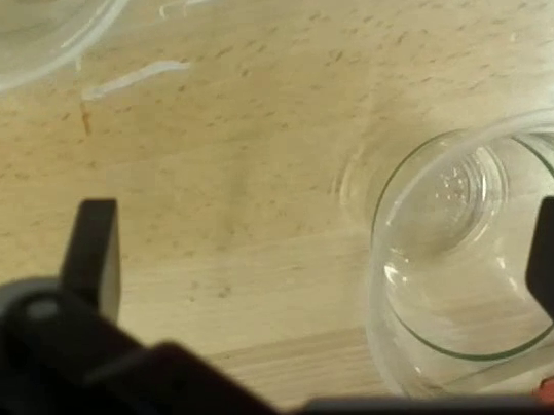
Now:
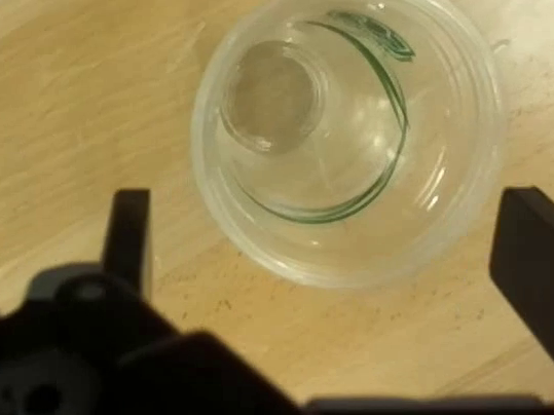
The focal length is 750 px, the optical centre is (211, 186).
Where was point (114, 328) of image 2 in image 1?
on the gripper
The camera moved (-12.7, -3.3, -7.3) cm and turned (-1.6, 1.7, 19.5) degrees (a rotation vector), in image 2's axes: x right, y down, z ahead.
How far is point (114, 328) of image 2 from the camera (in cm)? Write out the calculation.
In image 1: it moves with the camera, so can't triangulate
Depth by eye: about 10.9 cm
